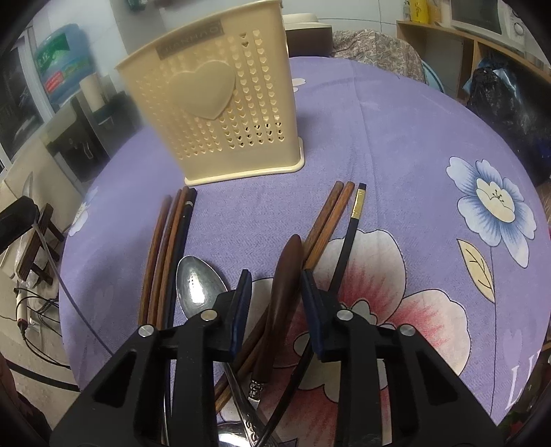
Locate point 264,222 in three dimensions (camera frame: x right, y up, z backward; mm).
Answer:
(-10, -1, -170)

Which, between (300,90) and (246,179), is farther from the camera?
(300,90)

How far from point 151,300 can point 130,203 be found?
0.16 m

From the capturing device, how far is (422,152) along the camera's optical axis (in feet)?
0.61

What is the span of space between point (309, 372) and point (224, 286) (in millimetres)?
78

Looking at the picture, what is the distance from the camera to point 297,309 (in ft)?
0.41

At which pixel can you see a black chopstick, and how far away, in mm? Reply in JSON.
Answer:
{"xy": [350, 234], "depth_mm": 143}

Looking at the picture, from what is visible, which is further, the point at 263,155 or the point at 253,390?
the point at 263,155

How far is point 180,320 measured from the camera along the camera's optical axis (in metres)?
0.13

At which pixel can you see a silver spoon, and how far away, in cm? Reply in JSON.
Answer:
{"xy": [198, 285], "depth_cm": 12.6}

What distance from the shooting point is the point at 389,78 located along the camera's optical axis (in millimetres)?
334

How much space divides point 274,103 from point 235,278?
0.437 feet

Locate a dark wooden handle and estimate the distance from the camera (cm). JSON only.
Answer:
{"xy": [283, 271], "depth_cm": 12.2}

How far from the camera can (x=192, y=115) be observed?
0.15 m

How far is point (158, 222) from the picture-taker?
0.19 meters

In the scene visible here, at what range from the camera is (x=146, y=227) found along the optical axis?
7.65 inches

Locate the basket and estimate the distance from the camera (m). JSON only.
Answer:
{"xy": [214, 102], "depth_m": 0.141}

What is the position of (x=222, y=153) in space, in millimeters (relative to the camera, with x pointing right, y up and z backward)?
(-50, 64, -186)

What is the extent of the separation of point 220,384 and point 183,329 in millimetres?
66

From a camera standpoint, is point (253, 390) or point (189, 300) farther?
point (189, 300)

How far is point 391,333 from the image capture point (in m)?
0.07
